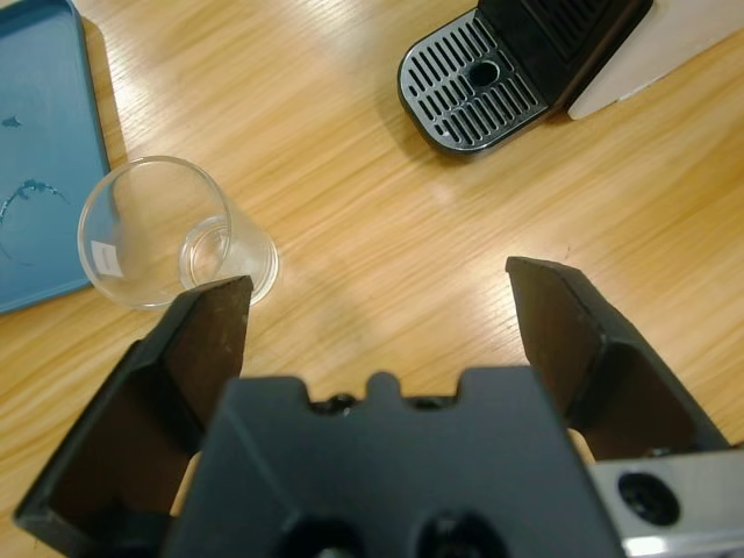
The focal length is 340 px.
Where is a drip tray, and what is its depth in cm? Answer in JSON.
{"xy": [466, 92], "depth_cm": 21.9}
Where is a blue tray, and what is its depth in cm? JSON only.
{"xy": [52, 151], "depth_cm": 24.6}
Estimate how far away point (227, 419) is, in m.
0.053
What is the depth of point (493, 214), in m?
0.239
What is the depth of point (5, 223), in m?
0.243
